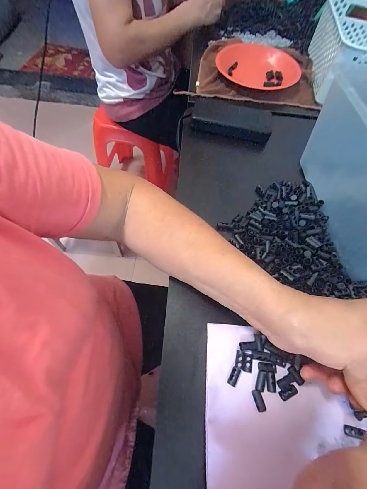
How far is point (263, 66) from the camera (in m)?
0.54
